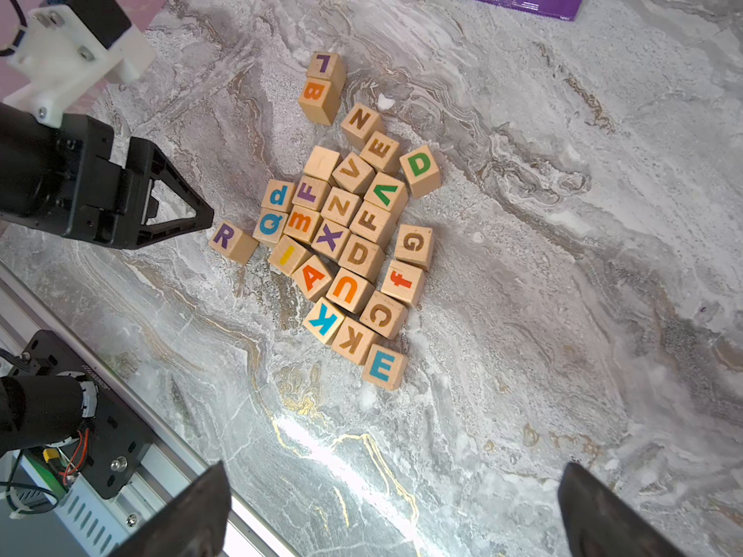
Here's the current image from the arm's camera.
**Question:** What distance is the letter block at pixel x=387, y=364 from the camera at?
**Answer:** About 27.9 centimetres

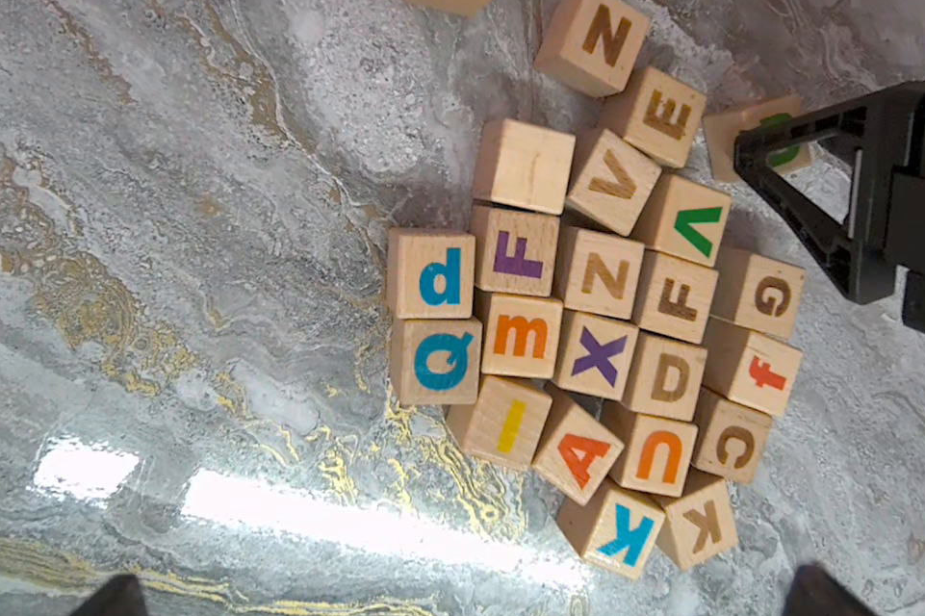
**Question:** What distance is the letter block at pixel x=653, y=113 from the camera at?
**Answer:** About 25.5 centimetres

